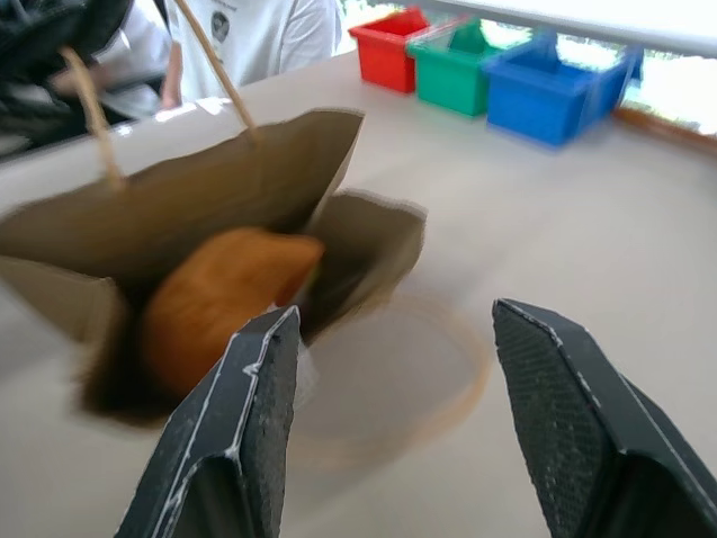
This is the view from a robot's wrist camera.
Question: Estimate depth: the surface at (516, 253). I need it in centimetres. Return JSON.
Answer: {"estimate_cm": 37}

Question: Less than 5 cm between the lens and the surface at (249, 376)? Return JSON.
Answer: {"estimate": false}

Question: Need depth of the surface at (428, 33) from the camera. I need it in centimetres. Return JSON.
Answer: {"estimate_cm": 60}

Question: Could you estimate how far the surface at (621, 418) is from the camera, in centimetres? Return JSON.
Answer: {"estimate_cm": 6}

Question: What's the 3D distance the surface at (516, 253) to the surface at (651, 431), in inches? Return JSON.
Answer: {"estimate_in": 13}

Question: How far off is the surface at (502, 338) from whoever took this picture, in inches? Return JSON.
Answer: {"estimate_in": 4}

